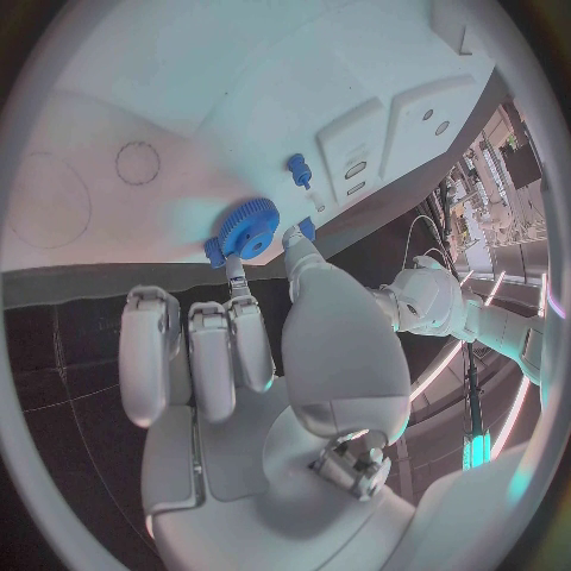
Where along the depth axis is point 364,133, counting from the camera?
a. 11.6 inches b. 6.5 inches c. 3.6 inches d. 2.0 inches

c

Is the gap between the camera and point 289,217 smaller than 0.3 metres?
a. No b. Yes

b

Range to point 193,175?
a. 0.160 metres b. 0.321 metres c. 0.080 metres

c

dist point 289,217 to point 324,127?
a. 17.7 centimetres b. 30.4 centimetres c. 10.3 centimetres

c

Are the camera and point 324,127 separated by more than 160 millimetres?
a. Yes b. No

b

